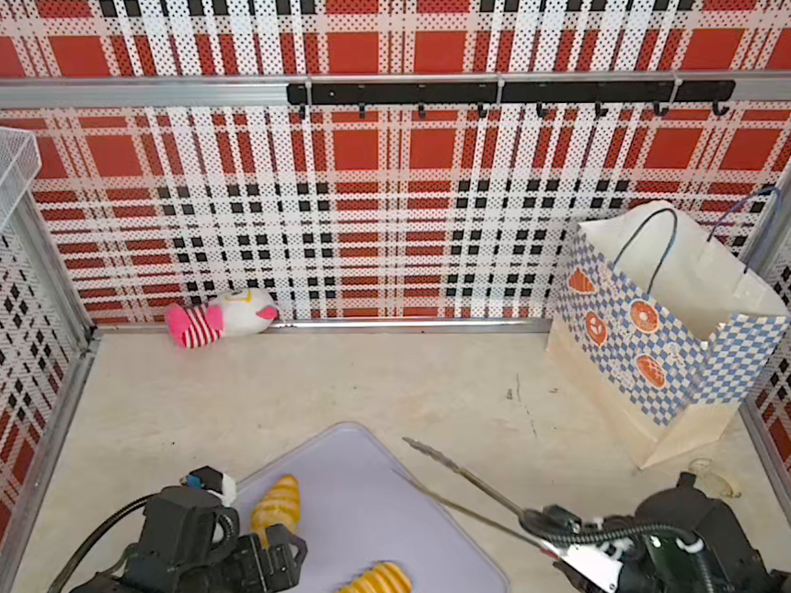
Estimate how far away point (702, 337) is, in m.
0.839
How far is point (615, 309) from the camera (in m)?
0.952
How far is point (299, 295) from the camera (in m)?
1.251
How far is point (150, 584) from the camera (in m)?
0.588
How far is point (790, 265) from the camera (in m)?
1.080
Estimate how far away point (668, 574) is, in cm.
52.8
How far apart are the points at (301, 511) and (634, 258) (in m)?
0.588
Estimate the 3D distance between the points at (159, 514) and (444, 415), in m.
0.612
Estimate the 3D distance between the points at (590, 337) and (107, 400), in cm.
80.4
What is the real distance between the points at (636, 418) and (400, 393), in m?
0.375
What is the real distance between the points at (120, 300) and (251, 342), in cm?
26.2
